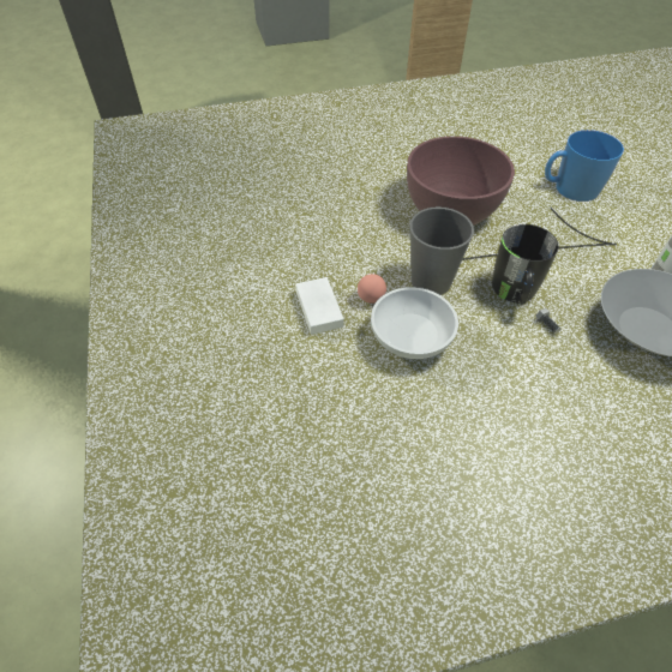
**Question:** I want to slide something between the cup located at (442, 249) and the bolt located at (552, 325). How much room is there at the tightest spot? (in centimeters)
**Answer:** 13

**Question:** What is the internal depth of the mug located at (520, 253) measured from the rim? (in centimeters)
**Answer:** 8

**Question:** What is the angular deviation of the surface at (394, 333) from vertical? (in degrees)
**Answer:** 89

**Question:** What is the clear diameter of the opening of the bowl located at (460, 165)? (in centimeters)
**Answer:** 16

